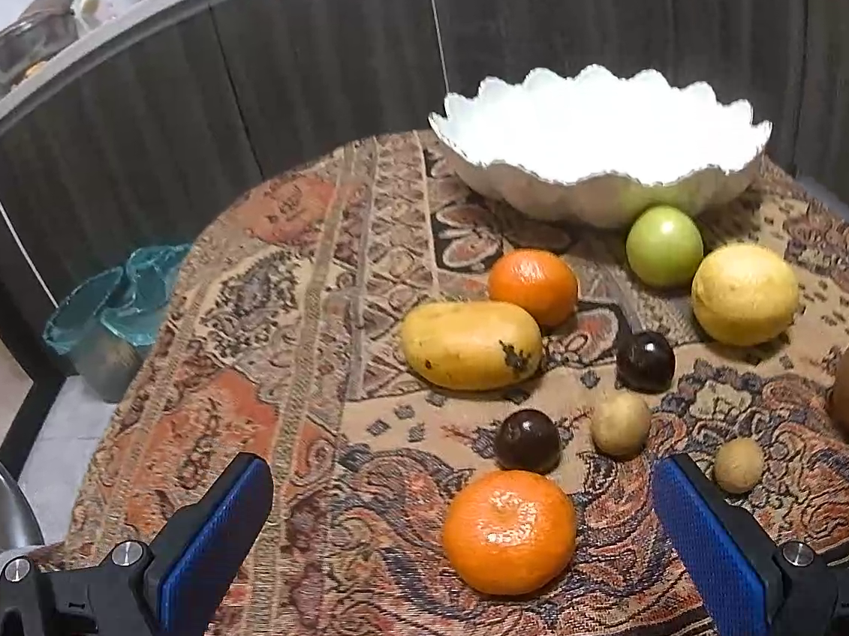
Should a gripper that must stay clear of the dark purple round fruit located at (645, 355) avoid moving right from the mango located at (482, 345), as seen by the camera? Answer: Yes
To keep the dark purple round fruit located at (645, 355) from colliding with the mango, which sideways direction in the image should it not be moved, left or right? Answer: Left
Which vertical line of a 3x3 composition grid lies closer to the white scalloped bowl located at (594, 148): left or right? Answer: Right
